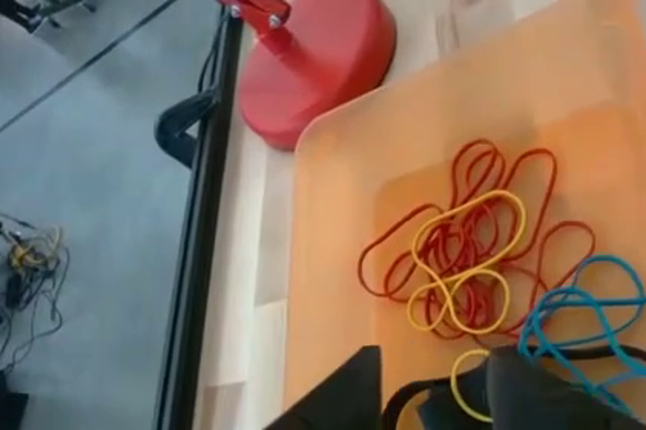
How far is the orange bin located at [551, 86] in front of your fingers, counting only the direction they point in inches? Format: JSON -> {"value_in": 7.4}
Is it an upward or downward move in the gripper's image to point at the orange bin? Format: JSON -> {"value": "up"}
Does the end effector have to travel left to line up with the orange bin? Format: JSON -> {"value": false}
